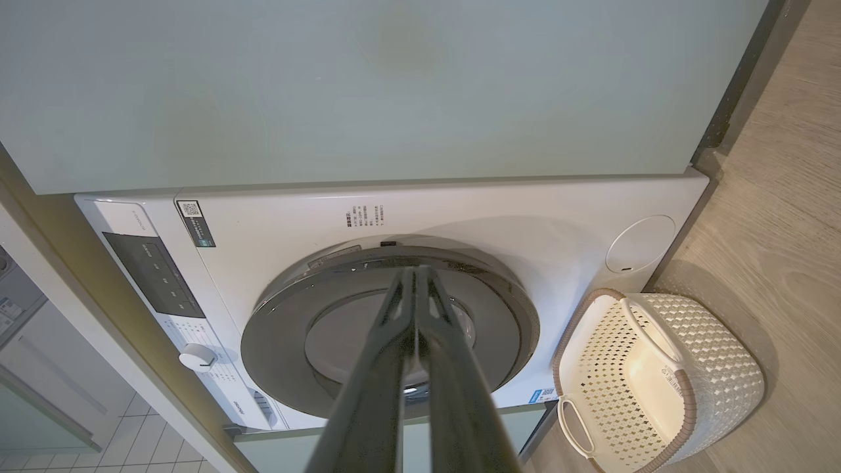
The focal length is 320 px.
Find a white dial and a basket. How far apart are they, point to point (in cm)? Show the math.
White dial: pixel (197, 357), depth: about 48.8 cm
Basket: pixel (661, 383), depth: about 53.1 cm
Difference across the image: about 76.5 cm
Depth difference = 53.1 - 48.8 = 4.3 cm
Straight-line distance = sqrt(difference across the image^2 + depth difference^2) = sqrt(76.5^2 + 4.3^2) = 76.6 cm
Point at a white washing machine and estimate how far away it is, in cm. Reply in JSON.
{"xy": [258, 265], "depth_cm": 40.3}
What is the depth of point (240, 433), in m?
0.692
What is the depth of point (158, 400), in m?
0.527
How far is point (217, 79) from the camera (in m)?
0.276
